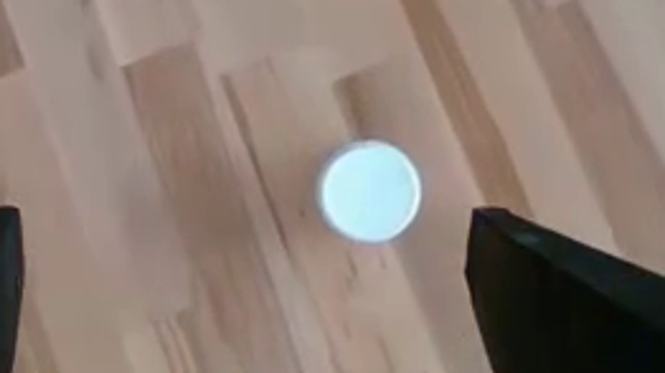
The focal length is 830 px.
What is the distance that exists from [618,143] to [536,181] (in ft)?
0.12

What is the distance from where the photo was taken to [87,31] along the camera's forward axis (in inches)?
15.10

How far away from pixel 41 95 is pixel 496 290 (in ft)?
1.07

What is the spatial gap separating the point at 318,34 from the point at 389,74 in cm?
3.7

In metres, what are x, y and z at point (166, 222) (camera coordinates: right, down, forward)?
(-0.079, 0.017, 0.387)

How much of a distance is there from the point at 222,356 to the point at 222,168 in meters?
0.09

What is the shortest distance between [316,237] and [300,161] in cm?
3.5

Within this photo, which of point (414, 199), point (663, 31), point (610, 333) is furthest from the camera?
point (663, 31)

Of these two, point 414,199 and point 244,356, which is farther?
point 244,356

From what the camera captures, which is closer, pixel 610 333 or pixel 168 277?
pixel 610 333

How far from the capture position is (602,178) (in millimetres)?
384

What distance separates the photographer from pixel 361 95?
0.38 meters

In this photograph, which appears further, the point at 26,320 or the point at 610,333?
the point at 26,320

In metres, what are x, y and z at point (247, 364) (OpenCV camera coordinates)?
(-0.041, 0.081, 0.389)

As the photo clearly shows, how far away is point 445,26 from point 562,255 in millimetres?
298

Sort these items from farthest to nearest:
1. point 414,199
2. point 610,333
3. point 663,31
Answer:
point 663,31 > point 414,199 > point 610,333

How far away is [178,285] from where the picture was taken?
1.273 ft

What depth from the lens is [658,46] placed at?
15.03 inches

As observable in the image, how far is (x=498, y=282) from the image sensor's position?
10.5cm

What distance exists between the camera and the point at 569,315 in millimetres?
91

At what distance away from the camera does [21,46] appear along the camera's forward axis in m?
0.38

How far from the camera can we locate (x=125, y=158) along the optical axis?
38.6 centimetres

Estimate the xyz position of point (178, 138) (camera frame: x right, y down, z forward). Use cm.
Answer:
(-7.3, -2.3, 38.5)
